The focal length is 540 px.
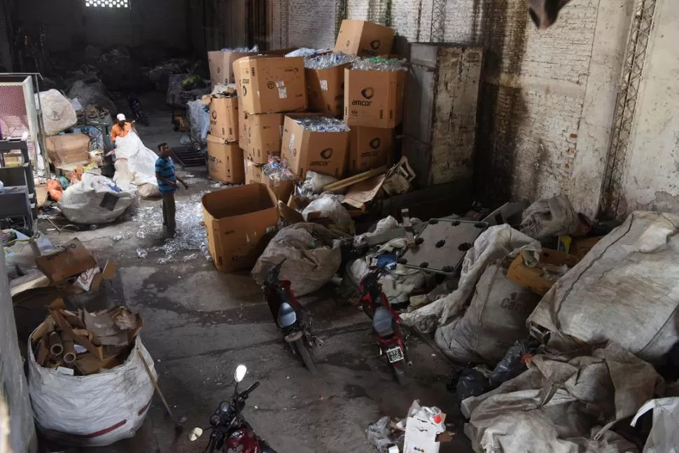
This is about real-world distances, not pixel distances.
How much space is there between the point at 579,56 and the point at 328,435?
4064mm

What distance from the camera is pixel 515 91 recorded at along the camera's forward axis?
19.7 ft

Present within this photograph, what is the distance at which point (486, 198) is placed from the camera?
6.83m

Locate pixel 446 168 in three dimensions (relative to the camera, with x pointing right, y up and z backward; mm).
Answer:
(1331, 725, -6746)

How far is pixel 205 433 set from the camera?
3.59 meters

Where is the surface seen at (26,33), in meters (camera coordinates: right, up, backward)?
(-8.85, 5.45, -15.31)

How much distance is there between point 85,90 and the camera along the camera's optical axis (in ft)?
40.6

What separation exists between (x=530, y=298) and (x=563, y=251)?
81 centimetres

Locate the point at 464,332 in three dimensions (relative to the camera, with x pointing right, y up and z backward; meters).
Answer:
(1.01, -0.86, -4.36)

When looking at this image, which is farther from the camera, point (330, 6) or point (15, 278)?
point (330, 6)

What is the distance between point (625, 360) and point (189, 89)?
42.1ft

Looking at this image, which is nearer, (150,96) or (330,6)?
(330,6)

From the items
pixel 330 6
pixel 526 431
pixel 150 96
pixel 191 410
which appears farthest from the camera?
pixel 150 96

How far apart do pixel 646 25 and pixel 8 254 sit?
5.88m

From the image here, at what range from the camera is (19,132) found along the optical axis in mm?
7379

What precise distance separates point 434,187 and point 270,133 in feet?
8.55

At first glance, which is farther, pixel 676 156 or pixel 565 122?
pixel 565 122

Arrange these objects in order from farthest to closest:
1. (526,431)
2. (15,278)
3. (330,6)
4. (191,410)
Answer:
(330,6)
(15,278)
(191,410)
(526,431)

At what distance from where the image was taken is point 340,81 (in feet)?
25.3

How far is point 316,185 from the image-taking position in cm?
702

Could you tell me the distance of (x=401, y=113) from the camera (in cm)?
704

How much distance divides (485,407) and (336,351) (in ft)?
4.86

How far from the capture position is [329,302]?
5.33 metres
